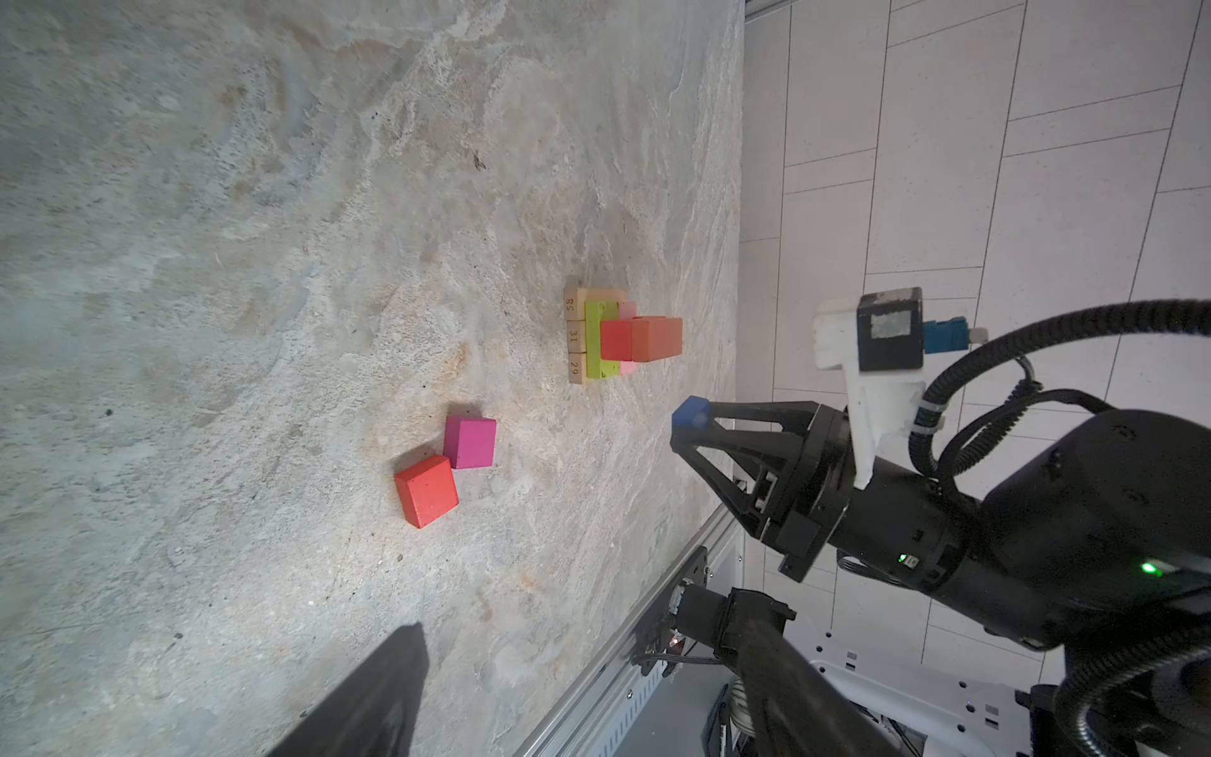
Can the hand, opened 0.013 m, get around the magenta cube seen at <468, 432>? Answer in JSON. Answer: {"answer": false}
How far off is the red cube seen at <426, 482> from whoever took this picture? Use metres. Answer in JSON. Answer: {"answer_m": 0.251}
